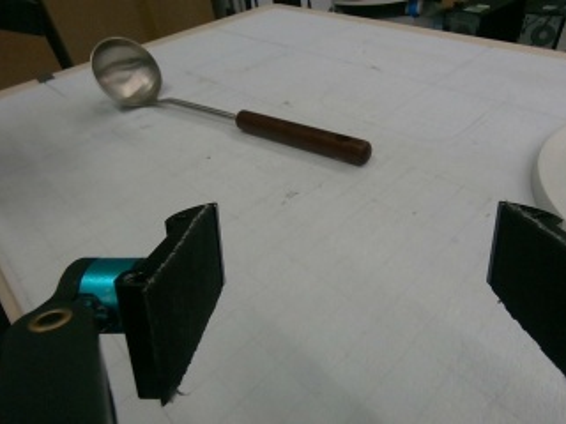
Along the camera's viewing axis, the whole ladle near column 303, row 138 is 30.2 cm out.
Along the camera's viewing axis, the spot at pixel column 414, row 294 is 19.3 cm out.
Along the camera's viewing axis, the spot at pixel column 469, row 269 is 19.9 cm out.
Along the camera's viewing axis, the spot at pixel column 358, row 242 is 22.6 cm out.
